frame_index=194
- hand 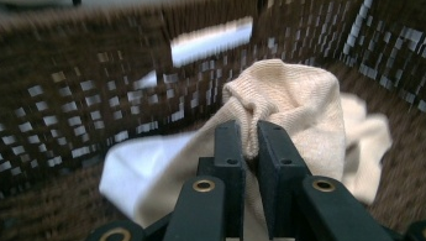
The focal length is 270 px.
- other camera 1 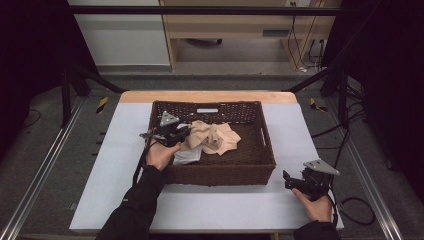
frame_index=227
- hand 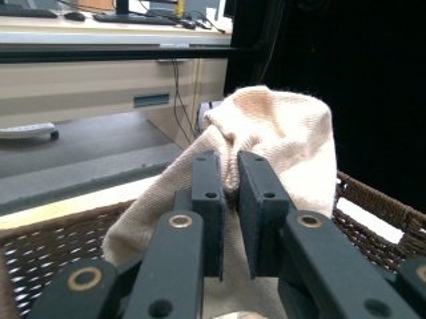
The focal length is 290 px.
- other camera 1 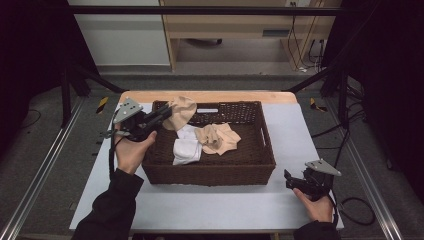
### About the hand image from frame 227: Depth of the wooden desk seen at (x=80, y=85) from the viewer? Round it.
Around 132 centimetres.

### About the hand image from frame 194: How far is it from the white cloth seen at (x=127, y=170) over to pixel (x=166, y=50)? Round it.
9 centimetres

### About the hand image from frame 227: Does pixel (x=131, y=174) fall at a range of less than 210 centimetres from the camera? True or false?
True.

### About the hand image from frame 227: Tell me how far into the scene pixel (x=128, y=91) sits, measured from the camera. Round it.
Somewhere near 148 centimetres.

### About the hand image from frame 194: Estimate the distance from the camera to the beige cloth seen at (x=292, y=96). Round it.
The beige cloth seen at (x=292, y=96) sits about 14 centimetres away.

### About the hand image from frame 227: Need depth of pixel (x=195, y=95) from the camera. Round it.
Maybe 175 centimetres.

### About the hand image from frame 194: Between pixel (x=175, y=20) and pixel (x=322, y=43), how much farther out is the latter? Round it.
Estimated 11 centimetres.

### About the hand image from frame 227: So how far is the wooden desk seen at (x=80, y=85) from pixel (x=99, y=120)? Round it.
roughly 86 centimetres

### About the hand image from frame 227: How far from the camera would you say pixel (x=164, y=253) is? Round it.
Somewhere near 6 centimetres.

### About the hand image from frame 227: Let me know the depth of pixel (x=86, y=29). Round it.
Approximately 122 centimetres.

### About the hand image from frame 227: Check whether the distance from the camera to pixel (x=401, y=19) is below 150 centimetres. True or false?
True.

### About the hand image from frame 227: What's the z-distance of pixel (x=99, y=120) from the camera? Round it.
That's 215 centimetres.

